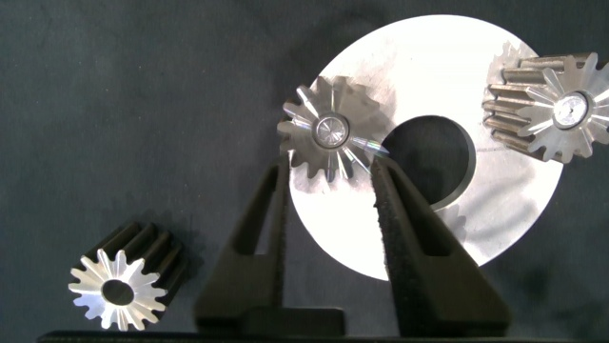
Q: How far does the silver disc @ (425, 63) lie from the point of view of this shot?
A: 14.2 cm.
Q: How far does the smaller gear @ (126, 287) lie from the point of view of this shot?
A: 15.5 cm.
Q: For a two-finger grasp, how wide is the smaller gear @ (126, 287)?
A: 4.7 cm.
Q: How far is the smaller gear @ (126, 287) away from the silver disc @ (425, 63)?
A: 18.3 cm.
